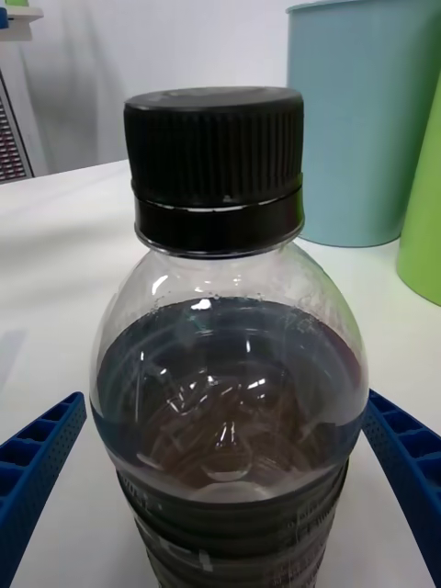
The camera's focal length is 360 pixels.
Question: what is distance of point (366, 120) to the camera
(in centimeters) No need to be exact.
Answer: It's 32 centimeters away.

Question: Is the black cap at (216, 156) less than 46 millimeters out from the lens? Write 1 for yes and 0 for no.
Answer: 0

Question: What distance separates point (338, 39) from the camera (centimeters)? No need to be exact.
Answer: Around 30 centimeters.

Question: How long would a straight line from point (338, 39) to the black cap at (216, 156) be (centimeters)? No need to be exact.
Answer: Just about 31 centimeters.

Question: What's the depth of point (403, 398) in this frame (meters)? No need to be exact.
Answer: It's 0.23 meters away.

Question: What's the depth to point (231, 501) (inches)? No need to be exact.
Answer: Roughly 3 inches from the viewpoint.

